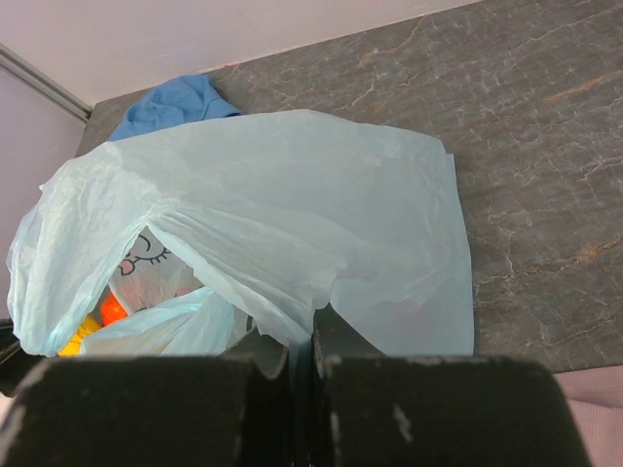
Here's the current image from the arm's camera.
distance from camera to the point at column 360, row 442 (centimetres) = 3.0
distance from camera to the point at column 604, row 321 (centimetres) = 30.2
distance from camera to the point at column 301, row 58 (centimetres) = 57.3
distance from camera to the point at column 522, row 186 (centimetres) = 36.7
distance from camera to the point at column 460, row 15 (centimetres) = 47.5
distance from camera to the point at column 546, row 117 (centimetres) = 38.2
